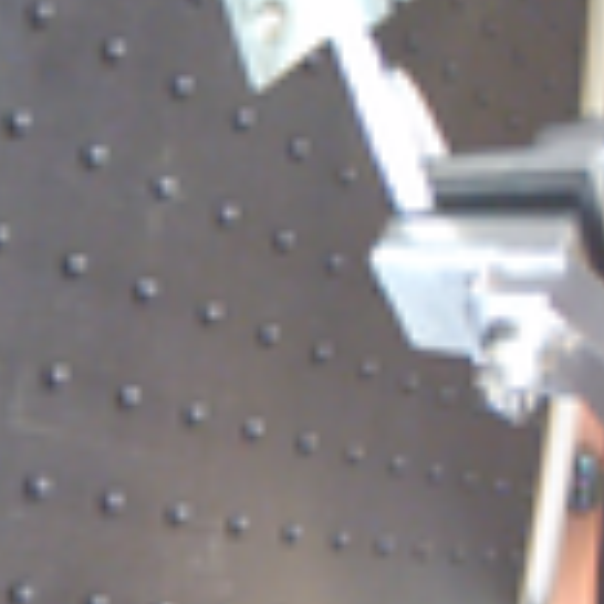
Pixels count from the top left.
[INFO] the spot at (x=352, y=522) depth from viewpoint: 30.9 cm.
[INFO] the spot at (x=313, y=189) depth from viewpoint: 28.8 cm.
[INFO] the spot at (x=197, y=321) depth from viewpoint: 25.9 cm.
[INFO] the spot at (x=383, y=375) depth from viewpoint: 31.5 cm.
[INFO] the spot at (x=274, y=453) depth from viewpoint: 28.2 cm.
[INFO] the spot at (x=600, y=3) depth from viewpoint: 45.1 cm.
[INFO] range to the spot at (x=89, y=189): 23.2 cm.
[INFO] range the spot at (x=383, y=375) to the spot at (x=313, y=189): 6.4 cm.
